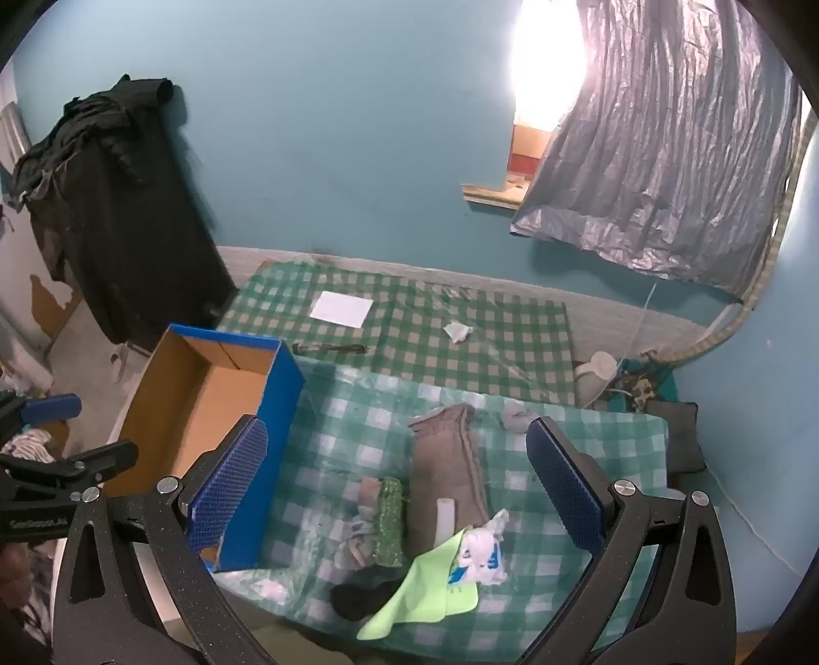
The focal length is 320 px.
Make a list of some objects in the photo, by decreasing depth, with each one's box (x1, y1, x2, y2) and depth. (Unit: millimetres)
- white paper sheet: [310, 291, 373, 328]; 1017 mm
- crumpled white tissue: [444, 321, 473, 343]; 924 mm
- blue cardboard box: [105, 325, 304, 571]; 471 mm
- gray cloth: [406, 404, 489, 557]; 339 mm
- green sponge: [374, 477, 403, 567]; 291 mm

